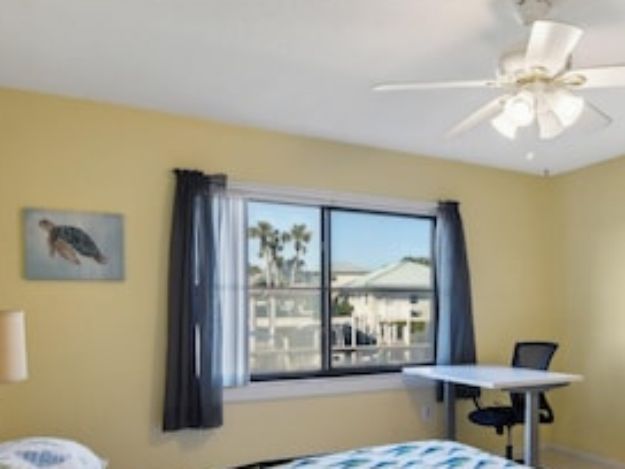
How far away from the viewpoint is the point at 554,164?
494 cm

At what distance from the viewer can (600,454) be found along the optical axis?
450cm

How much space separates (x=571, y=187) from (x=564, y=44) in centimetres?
315

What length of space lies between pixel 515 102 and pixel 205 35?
144cm

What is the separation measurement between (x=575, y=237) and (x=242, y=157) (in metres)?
2.84

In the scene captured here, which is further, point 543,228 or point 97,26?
point 543,228

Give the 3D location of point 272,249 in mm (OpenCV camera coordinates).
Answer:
(-240, 136, 4525)

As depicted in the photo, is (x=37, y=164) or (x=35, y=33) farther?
(x=37, y=164)

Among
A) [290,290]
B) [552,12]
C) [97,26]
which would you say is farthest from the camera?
[290,290]

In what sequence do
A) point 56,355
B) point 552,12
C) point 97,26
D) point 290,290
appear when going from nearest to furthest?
point 552,12, point 97,26, point 56,355, point 290,290

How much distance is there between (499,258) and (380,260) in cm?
111

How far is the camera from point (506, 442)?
4431 mm

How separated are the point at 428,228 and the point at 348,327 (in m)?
1.08

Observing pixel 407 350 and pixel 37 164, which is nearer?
pixel 37 164

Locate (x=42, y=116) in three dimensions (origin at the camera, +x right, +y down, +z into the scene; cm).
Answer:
(-146, -62, 400)

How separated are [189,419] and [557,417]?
10.4 ft

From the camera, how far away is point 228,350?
13.6ft

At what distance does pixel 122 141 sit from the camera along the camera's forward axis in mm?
4133

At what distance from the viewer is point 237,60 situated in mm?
3327

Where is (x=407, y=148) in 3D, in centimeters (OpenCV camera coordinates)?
(77, -64, 471)

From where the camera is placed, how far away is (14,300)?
384 cm

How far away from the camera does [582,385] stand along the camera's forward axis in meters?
4.82

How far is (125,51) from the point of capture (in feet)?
10.9
